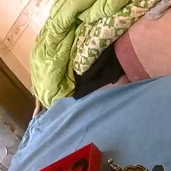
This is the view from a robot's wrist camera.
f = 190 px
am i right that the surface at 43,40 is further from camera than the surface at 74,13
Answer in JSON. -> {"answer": true}
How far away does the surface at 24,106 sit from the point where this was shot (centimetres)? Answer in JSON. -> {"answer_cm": 132.5}
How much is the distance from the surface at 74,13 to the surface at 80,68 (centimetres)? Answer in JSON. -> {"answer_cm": 21.8}
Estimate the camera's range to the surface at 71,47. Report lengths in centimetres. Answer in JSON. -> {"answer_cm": 78.7}
